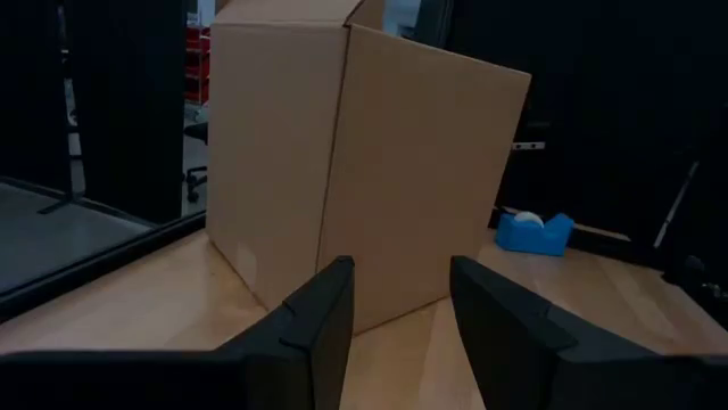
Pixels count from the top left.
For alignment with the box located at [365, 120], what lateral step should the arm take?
Left 1.2 centimeters
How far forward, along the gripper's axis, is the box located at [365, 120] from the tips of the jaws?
16.2 centimeters
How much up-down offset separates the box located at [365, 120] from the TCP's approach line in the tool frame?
Up 2.6 centimeters
